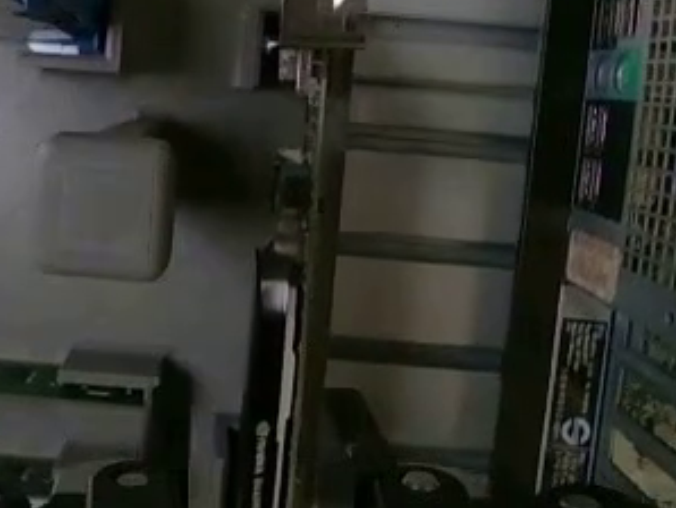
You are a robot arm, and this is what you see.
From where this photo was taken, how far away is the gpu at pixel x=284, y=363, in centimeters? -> 25.5
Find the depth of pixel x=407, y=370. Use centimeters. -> 34.6
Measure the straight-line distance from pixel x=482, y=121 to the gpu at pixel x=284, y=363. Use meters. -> 0.130
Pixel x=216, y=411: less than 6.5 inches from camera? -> Nope
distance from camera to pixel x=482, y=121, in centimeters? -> 33.3
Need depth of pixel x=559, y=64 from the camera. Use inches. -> 12.4
